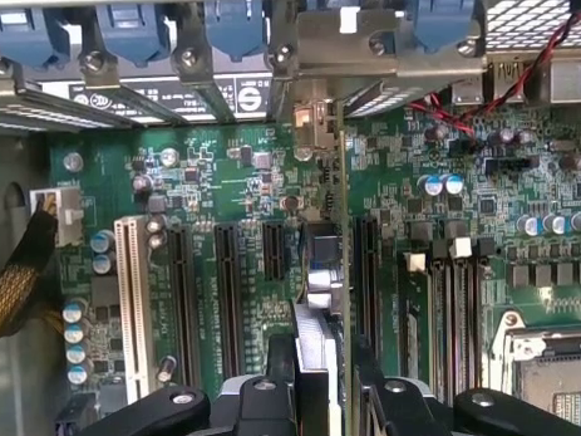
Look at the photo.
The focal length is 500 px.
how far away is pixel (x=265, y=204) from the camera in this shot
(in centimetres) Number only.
22
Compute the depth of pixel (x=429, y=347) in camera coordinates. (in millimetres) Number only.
228
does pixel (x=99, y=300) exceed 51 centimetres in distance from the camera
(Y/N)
N
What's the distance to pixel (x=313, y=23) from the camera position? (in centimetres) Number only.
10
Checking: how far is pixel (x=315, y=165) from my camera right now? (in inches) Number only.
9
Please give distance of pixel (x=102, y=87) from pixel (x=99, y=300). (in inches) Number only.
5
